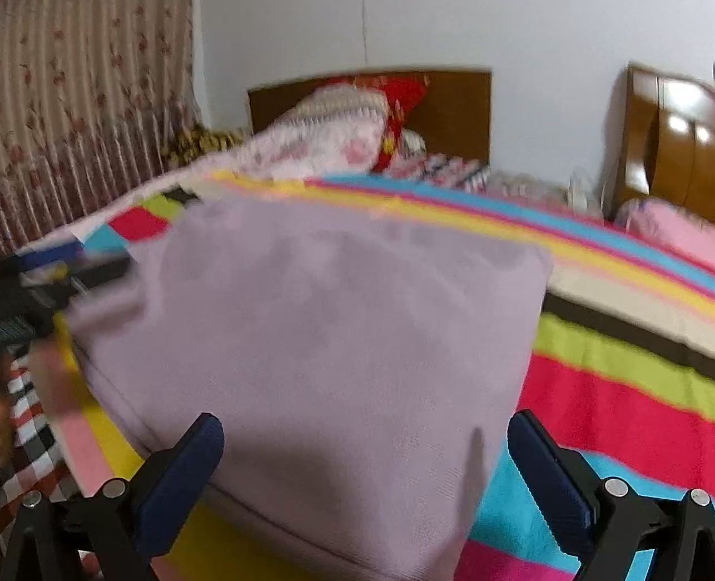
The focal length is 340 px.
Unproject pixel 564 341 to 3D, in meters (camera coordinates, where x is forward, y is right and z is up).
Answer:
(0.204, 0.142, -0.032)

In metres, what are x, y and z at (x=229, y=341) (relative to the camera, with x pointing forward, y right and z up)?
(0.150, -0.060, -0.023)

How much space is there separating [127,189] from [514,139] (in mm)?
2196

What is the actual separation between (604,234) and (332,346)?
1.313 ft

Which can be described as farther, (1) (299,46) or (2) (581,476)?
(1) (299,46)

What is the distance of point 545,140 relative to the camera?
1.24 m

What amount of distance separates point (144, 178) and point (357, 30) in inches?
61.71

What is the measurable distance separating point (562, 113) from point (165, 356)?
159.9 centimetres

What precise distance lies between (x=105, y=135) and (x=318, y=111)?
1354mm

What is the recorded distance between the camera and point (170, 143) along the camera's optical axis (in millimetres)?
1951

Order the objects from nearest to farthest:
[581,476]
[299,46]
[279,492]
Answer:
[581,476]
[279,492]
[299,46]

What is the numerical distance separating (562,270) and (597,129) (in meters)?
1.33

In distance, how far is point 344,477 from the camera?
0.10 metres

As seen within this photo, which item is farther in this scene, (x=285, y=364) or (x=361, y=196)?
(x=361, y=196)

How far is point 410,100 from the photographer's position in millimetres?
1346

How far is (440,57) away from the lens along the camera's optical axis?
50.83 inches

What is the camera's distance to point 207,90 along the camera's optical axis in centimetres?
205.8

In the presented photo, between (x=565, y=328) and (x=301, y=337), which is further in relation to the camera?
(x=565, y=328)

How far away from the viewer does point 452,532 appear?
3.55 inches

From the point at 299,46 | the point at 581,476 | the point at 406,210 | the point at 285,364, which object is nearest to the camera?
the point at 581,476

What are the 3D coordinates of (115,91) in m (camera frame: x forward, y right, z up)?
(1.421, -1.456, 1.244)

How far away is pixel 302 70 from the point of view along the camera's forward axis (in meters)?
1.66

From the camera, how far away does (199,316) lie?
166 millimetres
